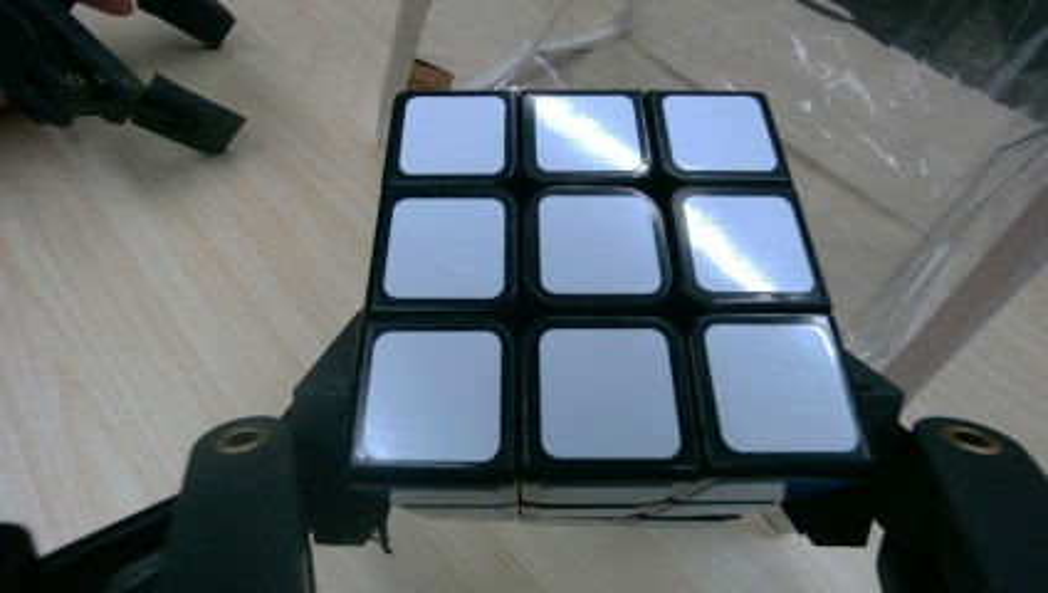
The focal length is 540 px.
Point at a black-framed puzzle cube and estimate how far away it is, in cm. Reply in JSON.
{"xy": [599, 369], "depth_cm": 6.8}
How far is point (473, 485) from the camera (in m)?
0.063
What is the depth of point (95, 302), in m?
0.209
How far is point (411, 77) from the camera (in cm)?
23.6
